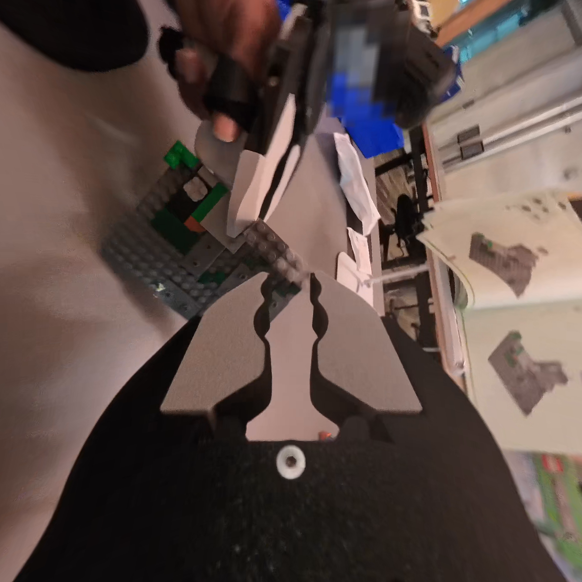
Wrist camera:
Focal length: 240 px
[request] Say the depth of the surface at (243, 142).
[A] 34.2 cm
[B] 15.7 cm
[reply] B
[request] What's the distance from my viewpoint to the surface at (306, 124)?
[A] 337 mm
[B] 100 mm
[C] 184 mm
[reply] C
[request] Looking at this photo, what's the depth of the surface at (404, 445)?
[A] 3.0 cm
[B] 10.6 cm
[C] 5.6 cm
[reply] C
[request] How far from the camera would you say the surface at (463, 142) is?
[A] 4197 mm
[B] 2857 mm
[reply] A
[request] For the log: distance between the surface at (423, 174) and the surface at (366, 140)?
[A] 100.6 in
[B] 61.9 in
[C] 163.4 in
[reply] B
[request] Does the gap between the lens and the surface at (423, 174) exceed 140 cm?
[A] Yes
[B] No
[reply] A
